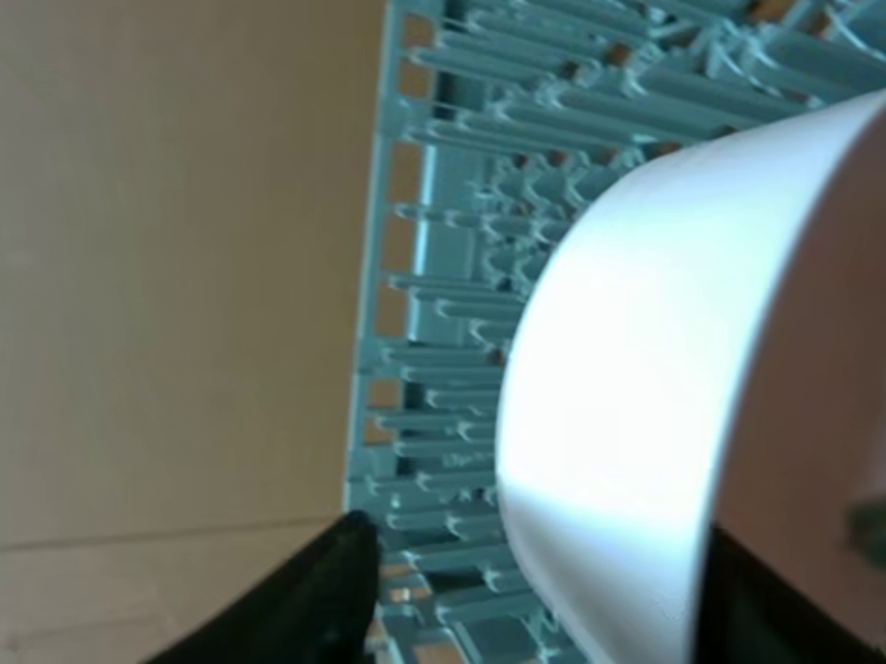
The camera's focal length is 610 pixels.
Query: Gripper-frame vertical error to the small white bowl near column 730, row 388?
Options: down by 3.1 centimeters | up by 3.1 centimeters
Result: up by 3.1 centimeters
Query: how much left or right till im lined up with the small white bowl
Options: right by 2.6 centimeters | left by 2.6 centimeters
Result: right by 2.6 centimeters
